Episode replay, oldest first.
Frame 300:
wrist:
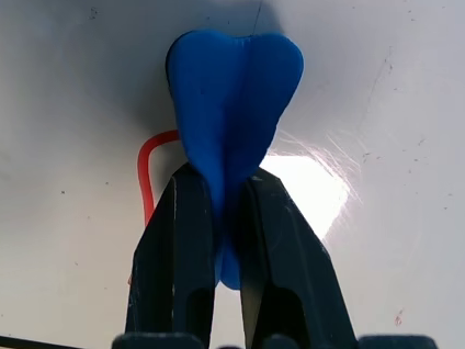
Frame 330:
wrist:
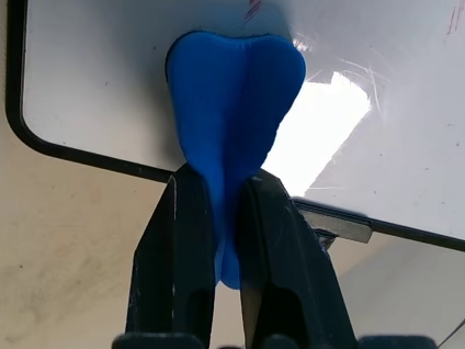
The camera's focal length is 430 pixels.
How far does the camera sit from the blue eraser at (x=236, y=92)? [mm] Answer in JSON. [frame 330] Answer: {"estimate_mm": 107}
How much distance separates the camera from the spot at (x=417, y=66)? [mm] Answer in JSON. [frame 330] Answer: {"estimate_mm": 122}
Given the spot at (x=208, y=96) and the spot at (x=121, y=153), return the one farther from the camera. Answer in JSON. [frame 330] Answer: {"estimate": "spot at (x=121, y=153)"}
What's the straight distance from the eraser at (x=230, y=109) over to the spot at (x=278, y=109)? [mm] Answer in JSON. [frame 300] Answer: {"estimate_mm": 12}
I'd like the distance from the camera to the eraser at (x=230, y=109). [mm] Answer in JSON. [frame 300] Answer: {"estimate_mm": 110}
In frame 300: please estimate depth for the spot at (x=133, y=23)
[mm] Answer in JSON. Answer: {"estimate_mm": 113}
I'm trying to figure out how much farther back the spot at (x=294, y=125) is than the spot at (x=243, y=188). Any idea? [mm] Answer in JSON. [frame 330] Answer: {"estimate_mm": 21}
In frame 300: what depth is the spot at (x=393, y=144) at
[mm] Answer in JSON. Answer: {"estimate_mm": 137}
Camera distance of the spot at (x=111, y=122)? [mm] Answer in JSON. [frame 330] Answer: {"estimate_mm": 128}
